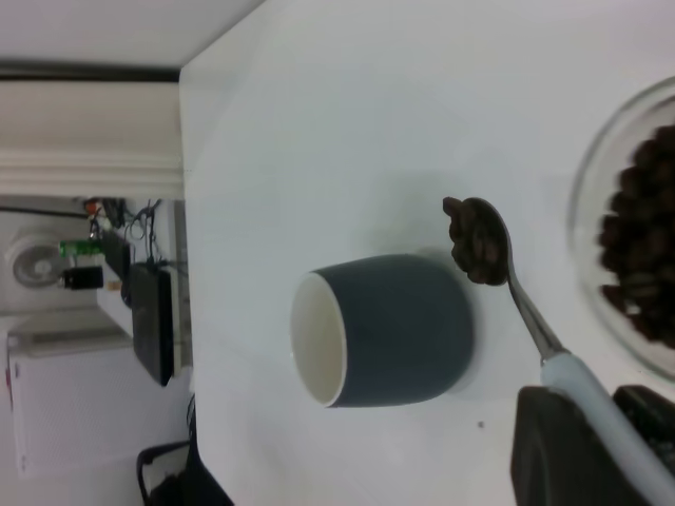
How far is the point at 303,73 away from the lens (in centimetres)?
56.4

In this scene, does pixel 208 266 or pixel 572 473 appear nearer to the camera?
pixel 572 473

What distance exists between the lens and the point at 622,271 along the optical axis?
19.9 centimetres

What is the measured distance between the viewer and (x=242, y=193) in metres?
0.732

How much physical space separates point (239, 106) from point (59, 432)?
2.646 m

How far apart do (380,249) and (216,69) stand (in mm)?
419

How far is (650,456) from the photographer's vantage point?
0.112m

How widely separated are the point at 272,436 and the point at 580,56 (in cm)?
52.5

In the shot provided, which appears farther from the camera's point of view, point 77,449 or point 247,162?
point 77,449

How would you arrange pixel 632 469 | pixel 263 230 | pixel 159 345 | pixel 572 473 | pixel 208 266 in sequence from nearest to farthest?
pixel 572 473, pixel 632 469, pixel 263 230, pixel 208 266, pixel 159 345

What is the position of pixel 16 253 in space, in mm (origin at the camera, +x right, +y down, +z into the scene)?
(-1476, -26, 3030)

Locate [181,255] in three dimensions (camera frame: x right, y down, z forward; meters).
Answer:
(-0.342, -0.008, 1.465)

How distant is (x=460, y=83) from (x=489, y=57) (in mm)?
27

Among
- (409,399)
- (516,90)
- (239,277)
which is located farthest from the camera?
(239,277)

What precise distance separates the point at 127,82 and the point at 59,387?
2.301 meters

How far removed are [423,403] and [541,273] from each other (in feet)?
0.478

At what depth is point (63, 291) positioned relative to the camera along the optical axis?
314.9 cm

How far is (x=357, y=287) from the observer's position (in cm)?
35.5

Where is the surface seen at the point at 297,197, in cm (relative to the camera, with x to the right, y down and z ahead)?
(-3.2, -5.7, 59.5)

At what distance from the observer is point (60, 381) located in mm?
2877

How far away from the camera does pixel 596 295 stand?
0.679 ft

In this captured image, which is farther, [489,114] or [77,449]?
[77,449]

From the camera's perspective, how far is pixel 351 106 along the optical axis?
1.613ft
